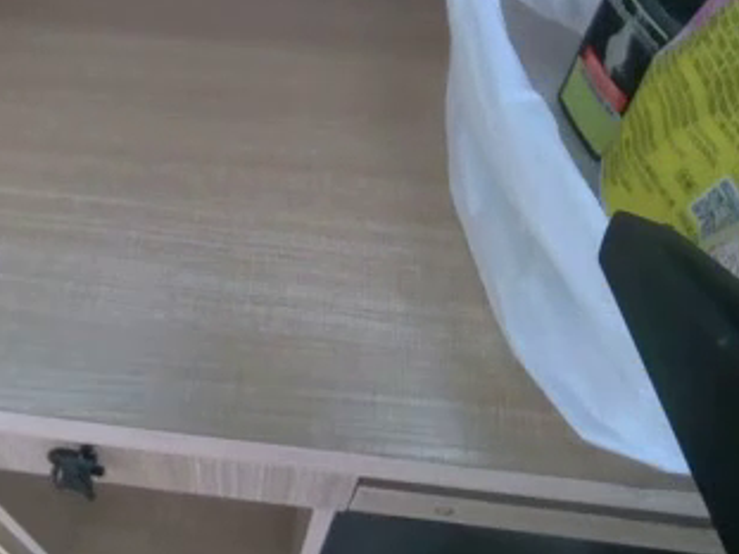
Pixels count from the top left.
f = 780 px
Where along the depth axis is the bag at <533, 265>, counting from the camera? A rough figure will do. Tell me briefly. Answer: 0.35 m, roughly.
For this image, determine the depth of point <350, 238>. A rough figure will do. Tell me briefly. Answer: Looks like 0.42 m.
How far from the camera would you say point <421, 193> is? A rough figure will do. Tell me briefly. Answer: 0.45 m.
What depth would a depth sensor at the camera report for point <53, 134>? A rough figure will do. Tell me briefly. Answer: Looks like 0.43 m.
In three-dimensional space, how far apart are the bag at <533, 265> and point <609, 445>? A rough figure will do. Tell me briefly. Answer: Roughly 0.08 m in a straight line.
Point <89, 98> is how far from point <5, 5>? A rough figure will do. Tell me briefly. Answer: roughly 0.10 m
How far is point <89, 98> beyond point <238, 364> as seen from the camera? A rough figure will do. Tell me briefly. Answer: It's 0.08 m farther away.
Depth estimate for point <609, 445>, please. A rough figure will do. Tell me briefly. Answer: About 0.35 m.
